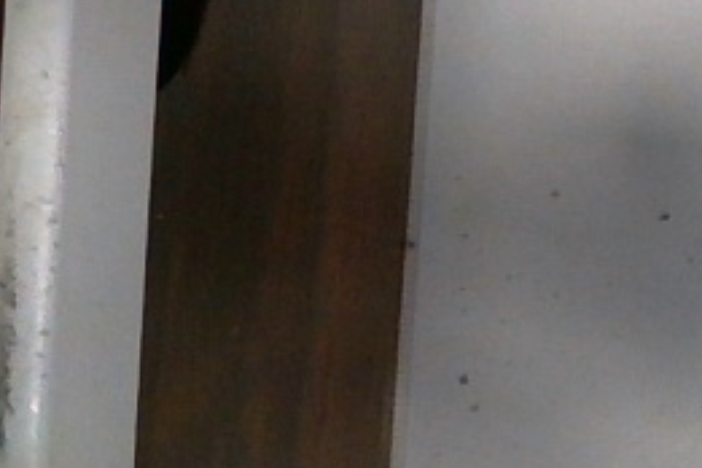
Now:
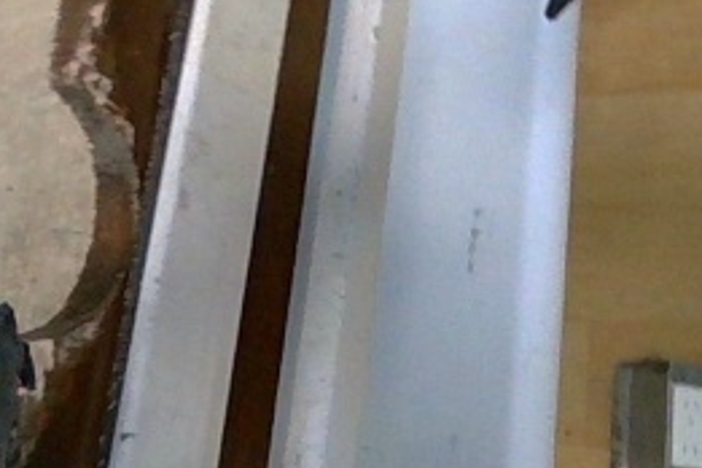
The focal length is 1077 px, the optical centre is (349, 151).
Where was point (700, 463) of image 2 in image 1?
out of view
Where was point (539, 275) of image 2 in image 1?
out of view
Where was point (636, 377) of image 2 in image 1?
out of view
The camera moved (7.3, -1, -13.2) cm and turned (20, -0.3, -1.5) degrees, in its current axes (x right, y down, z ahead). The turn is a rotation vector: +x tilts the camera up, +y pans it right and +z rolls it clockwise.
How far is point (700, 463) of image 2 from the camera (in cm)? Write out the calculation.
Same point in image 1: out of view, so can't triangulate
Depth ≈ 96.5 cm
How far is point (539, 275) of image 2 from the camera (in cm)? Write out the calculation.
Same point in image 1: out of view, so can't triangulate
Depth ≈ 32.9 cm
